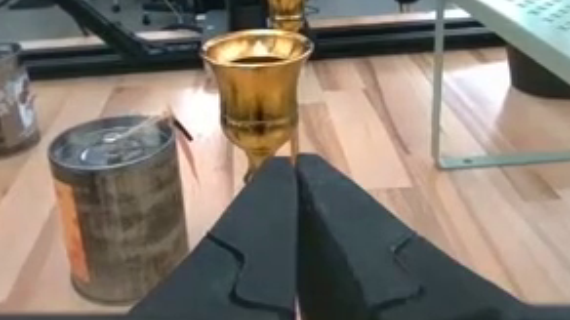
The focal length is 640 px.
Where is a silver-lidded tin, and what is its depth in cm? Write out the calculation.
Location: (114, 155)
Edges: (61, 219), (182, 199)
Apparent size = √((182 - 61)² + (219 - 199)²) = 123 px
True size ≈ 7.0 cm
Depth = focal length · true size / apparent size = 640 · 7.0 / 123 = 36.4 cm
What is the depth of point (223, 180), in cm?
50.4
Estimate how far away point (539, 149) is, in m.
0.510
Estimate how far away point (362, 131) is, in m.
0.565
